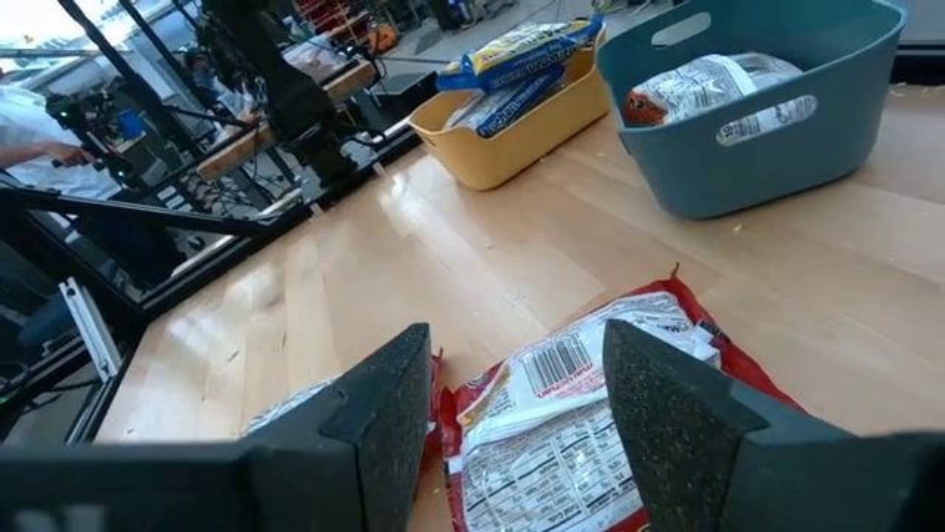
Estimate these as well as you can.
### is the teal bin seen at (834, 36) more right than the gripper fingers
Yes.

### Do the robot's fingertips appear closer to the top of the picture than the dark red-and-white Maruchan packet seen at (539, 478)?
Yes.

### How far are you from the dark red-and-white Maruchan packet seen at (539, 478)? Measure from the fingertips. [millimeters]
108 millimetres.

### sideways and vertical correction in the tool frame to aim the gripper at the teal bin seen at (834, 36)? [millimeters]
220 millimetres right, then 85 millimetres up.

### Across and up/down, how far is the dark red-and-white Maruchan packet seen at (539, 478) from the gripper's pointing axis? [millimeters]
17 millimetres right, then 92 millimetres down.

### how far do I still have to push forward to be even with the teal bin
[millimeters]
238 millimetres.

